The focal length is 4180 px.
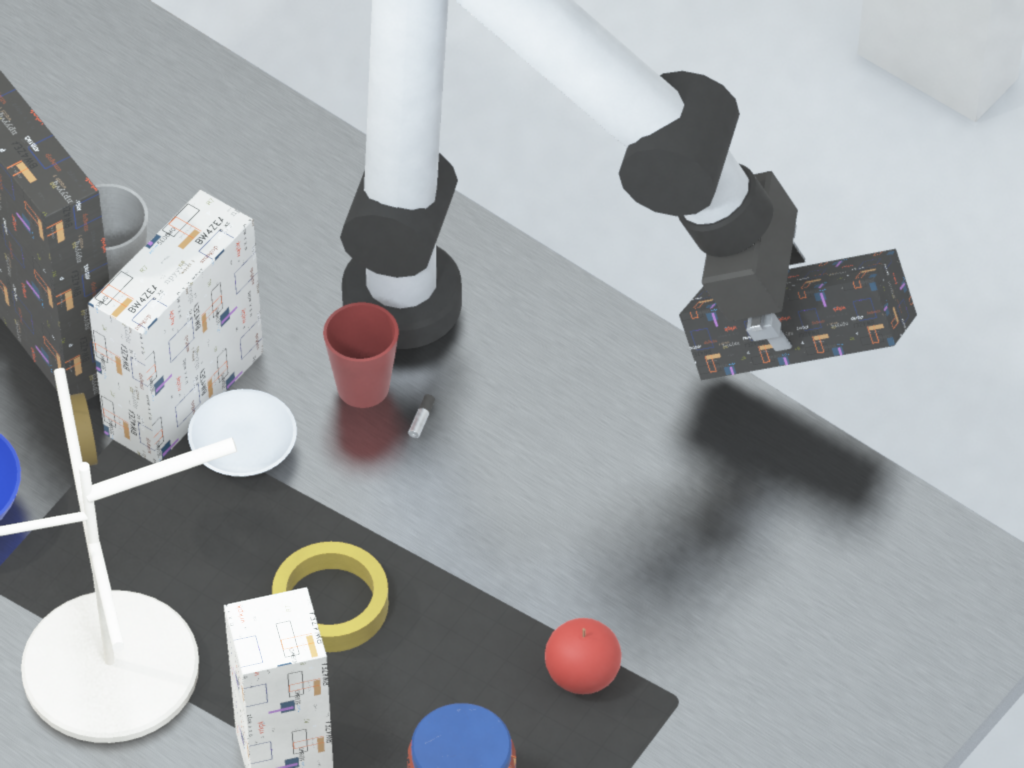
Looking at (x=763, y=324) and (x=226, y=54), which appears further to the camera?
(x=226, y=54)

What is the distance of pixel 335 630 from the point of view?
358.8 cm

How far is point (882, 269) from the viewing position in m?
3.638

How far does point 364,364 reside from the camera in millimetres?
3700

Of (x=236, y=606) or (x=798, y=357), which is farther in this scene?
(x=798, y=357)

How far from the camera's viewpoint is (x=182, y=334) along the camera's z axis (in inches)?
143.42

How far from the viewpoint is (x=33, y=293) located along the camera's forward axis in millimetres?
3693

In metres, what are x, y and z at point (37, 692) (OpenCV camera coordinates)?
(-0.404, 0.263, 3.561)

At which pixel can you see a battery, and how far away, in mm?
[421,416], 3746 mm

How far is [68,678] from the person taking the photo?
3.569 metres

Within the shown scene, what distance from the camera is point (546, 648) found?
356.1cm

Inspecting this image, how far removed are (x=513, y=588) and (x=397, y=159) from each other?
1.269 ft

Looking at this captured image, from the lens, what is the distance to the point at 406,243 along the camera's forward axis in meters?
3.691

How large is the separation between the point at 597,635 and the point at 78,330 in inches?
21.42

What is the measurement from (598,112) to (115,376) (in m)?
0.502

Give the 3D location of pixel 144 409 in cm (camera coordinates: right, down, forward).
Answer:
(-32.2, 2.2, 366.7)

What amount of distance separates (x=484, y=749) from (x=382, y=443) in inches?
16.06

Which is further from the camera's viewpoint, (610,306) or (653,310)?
(653,310)
